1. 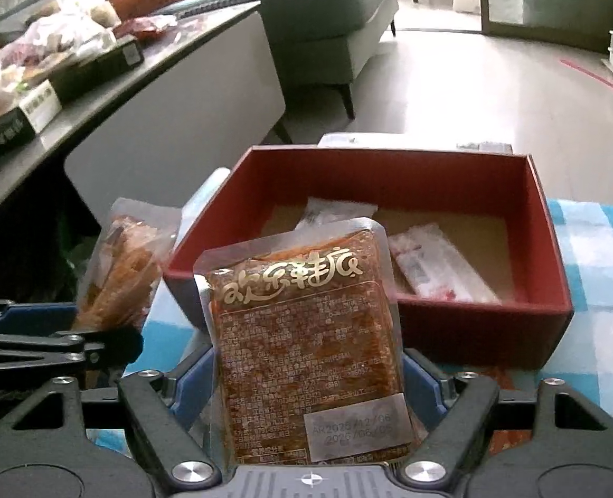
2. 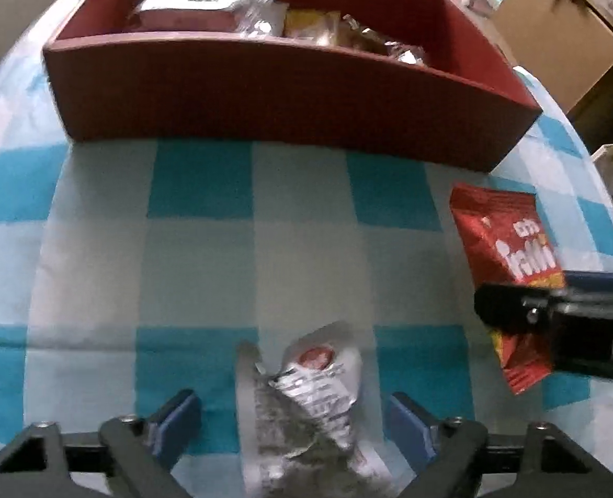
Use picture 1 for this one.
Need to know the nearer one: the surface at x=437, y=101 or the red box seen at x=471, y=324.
the red box seen at x=471, y=324

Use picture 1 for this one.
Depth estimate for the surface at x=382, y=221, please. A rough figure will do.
~375 millimetres

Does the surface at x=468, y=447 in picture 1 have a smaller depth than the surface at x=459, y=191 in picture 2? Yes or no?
yes

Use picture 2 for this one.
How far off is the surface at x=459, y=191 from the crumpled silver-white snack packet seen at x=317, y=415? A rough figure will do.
~116 millimetres

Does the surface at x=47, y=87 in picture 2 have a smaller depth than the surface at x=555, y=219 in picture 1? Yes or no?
yes

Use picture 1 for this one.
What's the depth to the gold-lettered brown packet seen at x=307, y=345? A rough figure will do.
~127 millimetres

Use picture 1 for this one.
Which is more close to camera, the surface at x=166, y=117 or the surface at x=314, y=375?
the surface at x=314, y=375

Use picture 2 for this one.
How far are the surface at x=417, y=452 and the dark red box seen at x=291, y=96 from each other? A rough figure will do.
~172 millimetres

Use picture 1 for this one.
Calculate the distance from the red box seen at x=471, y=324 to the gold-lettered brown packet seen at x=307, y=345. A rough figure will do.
~136 millimetres

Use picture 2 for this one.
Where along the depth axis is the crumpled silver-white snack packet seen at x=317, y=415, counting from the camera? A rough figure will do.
~132 millimetres

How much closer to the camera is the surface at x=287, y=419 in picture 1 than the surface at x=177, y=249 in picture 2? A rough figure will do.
59 millimetres

